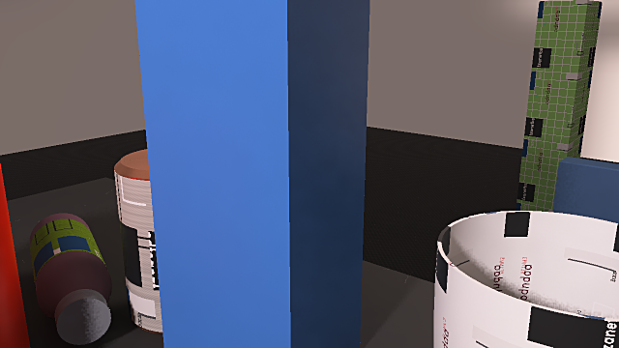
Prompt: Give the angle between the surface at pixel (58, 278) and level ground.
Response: 36°.

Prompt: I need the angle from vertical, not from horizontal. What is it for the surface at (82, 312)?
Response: 0°.

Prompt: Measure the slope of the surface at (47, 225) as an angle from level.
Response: 22°.

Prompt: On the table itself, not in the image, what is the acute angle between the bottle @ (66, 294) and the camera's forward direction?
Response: 29°.

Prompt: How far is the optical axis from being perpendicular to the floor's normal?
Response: 16°.

